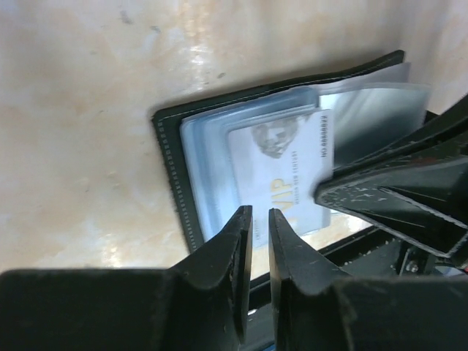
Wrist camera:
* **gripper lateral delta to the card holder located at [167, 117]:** Left by 4.1 cm
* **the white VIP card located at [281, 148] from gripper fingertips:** 3.9 cm
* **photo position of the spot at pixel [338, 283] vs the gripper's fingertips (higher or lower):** Lower
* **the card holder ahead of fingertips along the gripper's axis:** 3.1 cm
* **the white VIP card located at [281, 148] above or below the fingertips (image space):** Above
